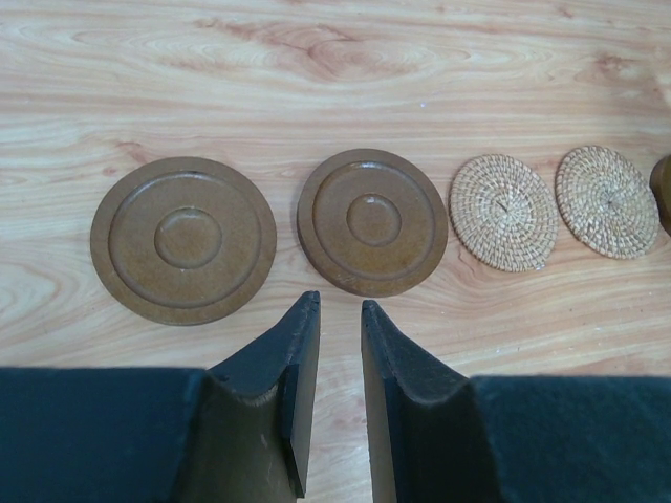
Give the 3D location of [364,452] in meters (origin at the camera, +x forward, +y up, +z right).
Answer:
(0.253, -0.122, 0.014)

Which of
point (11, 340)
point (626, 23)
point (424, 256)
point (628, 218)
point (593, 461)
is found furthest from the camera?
point (626, 23)

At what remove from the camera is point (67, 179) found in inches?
10.04

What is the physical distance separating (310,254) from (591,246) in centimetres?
23.9

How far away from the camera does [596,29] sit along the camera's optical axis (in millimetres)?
427

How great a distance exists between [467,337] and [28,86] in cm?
34.1

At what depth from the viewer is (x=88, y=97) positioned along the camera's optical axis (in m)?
0.27

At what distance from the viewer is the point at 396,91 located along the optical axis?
0.34m

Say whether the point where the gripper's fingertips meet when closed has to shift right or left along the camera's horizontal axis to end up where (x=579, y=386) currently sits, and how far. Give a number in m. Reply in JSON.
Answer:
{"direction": "right", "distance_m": 0.020}

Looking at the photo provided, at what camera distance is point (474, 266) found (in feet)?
1.02

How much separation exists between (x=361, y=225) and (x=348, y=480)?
16.3 centimetres

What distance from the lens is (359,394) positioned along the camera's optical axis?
0.860 feet

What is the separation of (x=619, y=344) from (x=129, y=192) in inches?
14.80

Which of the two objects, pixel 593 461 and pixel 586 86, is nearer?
pixel 593 461

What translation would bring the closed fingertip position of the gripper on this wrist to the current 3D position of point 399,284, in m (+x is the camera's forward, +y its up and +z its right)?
(0.129, -0.001, 0.040)

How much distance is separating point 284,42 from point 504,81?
0.20 m

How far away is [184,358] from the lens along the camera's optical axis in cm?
24.3

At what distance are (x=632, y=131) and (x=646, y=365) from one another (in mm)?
226

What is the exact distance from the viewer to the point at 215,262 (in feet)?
0.84

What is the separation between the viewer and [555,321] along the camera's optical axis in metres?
0.31

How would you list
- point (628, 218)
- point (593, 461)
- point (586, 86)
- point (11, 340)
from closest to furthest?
point (593, 461) < point (11, 340) < point (628, 218) < point (586, 86)

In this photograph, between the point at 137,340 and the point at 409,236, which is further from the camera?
the point at 409,236

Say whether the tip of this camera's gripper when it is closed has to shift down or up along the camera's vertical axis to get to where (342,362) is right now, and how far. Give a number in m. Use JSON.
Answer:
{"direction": "down", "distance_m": 0.051}

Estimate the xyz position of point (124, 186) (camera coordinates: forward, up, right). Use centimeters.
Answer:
(25.4, 4.3, -13.6)

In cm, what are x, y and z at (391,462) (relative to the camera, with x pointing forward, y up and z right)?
(6.2, -3.2, 0.8)

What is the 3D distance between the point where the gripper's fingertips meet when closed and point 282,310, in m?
0.12

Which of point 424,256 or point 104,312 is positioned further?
point 424,256
